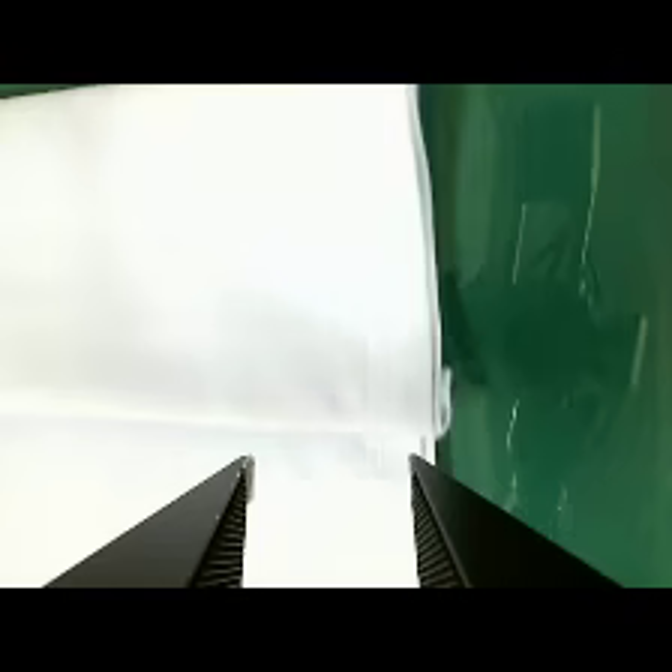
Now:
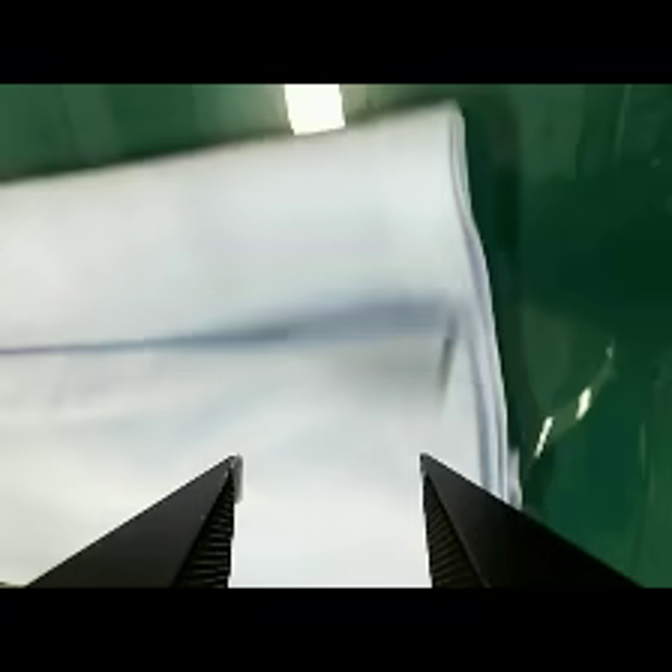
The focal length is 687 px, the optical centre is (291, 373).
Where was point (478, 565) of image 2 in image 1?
on the gripper
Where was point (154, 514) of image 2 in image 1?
on the gripper
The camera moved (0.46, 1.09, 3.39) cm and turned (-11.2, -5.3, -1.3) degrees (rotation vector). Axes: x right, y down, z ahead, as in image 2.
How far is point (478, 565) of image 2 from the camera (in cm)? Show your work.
Same point in image 1: it moves with the camera, so can't triangulate
Depth by eye ≈ 12.1 cm
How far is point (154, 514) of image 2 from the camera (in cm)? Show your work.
Same point in image 1: it moves with the camera, so can't triangulate
Depth by eye ≈ 13.2 cm
